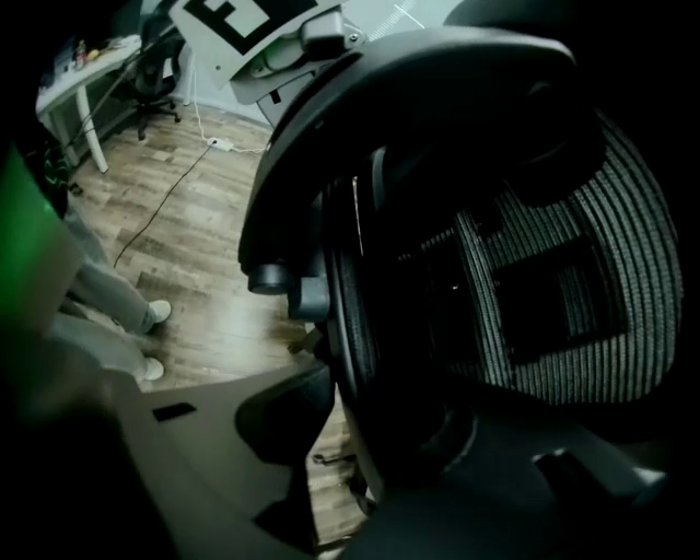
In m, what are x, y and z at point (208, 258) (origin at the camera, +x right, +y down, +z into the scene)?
(-0.854, -0.119, 0.769)

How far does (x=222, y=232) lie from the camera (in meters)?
0.851

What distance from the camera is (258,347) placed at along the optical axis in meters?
0.815

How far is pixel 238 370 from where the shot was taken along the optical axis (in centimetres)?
71.6

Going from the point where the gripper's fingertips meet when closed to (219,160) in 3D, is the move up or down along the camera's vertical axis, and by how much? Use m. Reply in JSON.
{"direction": "up", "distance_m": 0.986}

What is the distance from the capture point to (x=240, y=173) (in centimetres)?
99.8

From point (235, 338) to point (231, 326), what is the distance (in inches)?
2.77

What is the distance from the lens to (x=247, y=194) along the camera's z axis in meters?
1.006

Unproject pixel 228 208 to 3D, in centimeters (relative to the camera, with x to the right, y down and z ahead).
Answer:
(-85.7, -47.7, 90.0)

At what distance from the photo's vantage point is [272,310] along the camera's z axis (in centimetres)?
92.5

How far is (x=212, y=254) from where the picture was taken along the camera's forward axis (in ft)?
2.595

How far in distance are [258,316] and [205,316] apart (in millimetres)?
300

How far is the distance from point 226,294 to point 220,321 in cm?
15.1

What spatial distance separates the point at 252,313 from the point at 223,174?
1056 millimetres

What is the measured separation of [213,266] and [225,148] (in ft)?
3.481

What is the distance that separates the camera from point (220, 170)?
900 mm

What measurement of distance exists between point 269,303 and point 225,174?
1038 millimetres

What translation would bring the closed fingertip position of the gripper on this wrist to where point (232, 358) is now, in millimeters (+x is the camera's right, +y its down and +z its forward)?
(-654, 373, 611)

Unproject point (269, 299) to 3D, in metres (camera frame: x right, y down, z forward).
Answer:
(-0.519, 0.122, 0.931)

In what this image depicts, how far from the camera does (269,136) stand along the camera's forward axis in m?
1.253

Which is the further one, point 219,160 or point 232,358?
point 219,160
